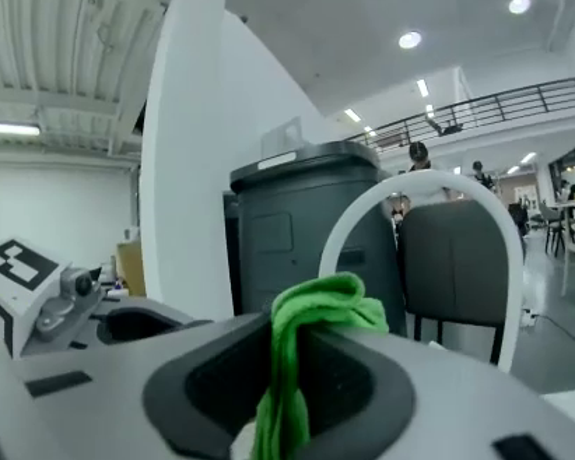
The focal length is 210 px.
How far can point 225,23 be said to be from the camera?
1771 millimetres

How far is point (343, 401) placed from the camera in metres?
0.069

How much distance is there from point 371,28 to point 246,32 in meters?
2.950

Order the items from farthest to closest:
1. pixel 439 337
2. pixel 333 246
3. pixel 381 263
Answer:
1. pixel 439 337
2. pixel 381 263
3. pixel 333 246

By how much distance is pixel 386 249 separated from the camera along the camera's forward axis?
574 millimetres

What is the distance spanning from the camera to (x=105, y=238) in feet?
9.617

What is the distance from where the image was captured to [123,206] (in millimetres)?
3184

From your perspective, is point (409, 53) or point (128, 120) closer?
point (128, 120)

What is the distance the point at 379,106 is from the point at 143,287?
6.399m

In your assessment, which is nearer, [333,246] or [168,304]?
[333,246]

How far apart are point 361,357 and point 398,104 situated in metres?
6.457

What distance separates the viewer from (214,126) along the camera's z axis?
2.341 ft

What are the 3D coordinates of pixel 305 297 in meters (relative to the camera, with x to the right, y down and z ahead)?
(0.008, 0.032, 0.098)

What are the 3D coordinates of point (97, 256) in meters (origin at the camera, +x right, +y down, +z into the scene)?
(-3.134, 0.489, 2.801)

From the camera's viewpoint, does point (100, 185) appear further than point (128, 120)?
Yes

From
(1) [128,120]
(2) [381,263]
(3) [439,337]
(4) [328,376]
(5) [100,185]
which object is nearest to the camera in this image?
(4) [328,376]

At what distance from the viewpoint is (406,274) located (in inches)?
26.63

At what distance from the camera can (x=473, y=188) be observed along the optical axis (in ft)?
0.489

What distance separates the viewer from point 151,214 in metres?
0.566

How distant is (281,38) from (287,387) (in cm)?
527.4

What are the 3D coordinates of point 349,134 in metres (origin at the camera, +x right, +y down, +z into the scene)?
(1.798, -2.761, 5.653)

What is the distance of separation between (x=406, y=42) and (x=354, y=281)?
5.660 metres

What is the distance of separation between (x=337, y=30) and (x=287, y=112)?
9.530 feet
